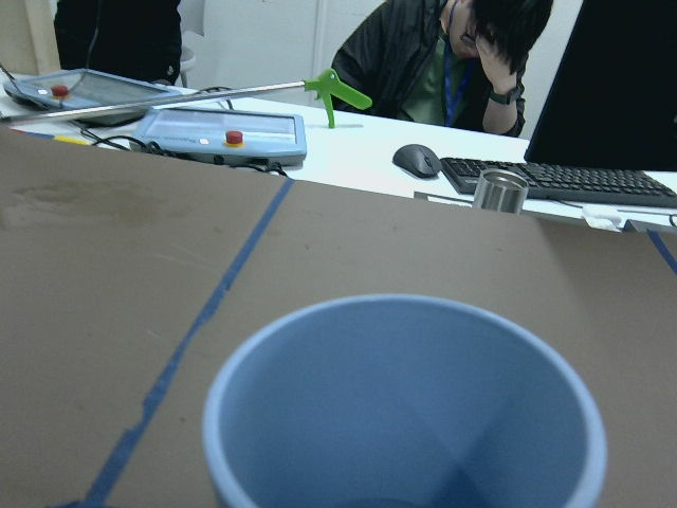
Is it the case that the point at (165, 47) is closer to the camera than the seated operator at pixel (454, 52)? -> No
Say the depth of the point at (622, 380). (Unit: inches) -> 13.0 inches
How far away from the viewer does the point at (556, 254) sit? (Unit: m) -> 0.476 metres
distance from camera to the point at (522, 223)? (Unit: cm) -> 52.4 centimetres
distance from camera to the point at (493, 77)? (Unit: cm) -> 118.5 centimetres
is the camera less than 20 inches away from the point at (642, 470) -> Yes
